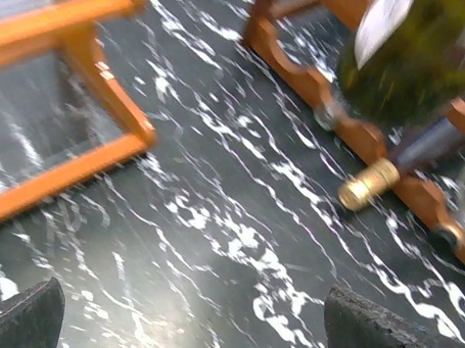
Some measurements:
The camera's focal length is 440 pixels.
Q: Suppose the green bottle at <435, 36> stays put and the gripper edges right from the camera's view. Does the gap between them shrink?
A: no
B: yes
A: B: yes
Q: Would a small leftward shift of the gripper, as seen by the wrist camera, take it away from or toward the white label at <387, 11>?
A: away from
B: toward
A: A: away from
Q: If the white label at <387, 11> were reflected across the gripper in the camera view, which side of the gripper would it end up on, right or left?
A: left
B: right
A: A: left
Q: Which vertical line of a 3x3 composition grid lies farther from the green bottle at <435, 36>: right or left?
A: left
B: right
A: A: left
